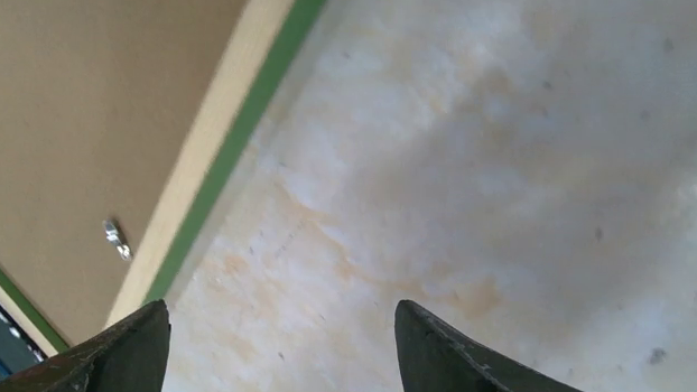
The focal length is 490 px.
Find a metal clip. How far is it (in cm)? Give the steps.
Location: (114, 238)
Edges: (105, 221), (128, 260)
Size in the image = √((128 − 105)² + (260 − 221)²) = 45 px
True size ≈ 2.5 cm
Depth = focal length × true size ÷ size in the image = 490 × 2.5 ÷ 45 = 27.2 cm
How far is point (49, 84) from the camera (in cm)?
24.5
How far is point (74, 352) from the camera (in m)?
0.100
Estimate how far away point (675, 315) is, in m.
0.146
